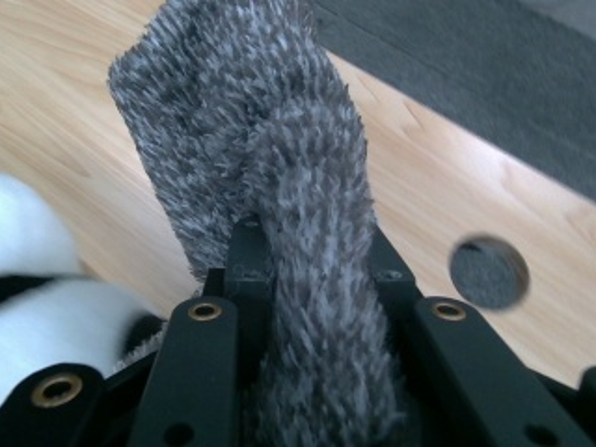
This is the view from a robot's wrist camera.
Could you check which is nearer to the camera, point (43, 125) or the grey fuzzy cloth near (248, 120)? Answer: The grey fuzzy cloth near (248, 120), I think.
Where along the depth axis is point (0, 75), counting from the camera? Roughly is fine. Answer: Around 29 centimeters.
Which is farther away in this picture, point (468, 291) or point (330, 192)? Answer: point (468, 291)
Say whether point (408, 25) sits closer to the lens than point (278, 133) does. Answer: nope
